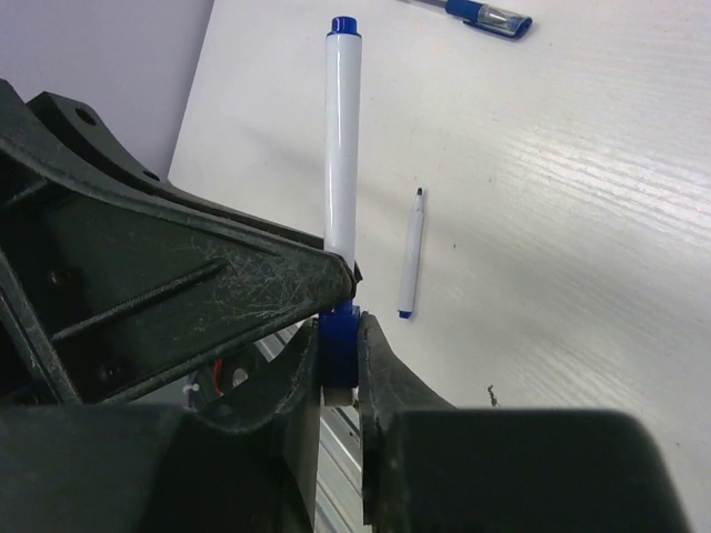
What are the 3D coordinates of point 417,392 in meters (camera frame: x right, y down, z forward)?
(0.011, 0.023, 0.082)

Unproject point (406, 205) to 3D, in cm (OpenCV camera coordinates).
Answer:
(3.4, -4.4, 30.7)

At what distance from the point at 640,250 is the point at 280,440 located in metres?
0.20

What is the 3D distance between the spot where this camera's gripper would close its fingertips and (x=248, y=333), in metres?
0.04

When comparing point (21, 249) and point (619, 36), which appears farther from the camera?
point (619, 36)

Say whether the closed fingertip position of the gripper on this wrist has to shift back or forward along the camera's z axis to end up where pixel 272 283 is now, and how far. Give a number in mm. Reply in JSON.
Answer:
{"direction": "back", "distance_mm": 28}

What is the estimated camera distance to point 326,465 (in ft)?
1.14

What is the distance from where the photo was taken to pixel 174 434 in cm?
3.5

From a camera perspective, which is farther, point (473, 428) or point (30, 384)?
point (30, 384)

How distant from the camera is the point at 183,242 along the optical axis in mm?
122

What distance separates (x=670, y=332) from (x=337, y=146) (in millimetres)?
166

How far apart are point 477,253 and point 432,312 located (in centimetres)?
4.8

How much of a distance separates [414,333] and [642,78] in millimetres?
186

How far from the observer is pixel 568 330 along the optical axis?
0.22 m

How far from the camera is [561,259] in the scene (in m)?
0.23

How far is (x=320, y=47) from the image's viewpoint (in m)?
0.40

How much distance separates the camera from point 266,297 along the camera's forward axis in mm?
122

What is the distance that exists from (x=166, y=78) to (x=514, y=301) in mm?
569

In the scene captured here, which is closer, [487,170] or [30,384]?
[30,384]

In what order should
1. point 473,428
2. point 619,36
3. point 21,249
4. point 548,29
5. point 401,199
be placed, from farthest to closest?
point 401,199 > point 548,29 > point 619,36 > point 21,249 > point 473,428

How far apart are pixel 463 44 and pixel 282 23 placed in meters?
0.25

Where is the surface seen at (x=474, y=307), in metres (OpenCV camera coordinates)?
(0.070, 0.022, 0.260)

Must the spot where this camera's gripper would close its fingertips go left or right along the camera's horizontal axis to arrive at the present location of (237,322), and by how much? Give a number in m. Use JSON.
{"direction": "left", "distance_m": 0.028}

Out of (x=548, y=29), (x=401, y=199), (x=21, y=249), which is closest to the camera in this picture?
(x=21, y=249)

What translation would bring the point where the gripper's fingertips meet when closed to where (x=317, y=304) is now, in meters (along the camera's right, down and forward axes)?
(-0.006, -0.010, -0.027)

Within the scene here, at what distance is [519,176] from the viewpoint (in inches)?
9.67

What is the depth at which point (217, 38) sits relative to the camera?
0.57m
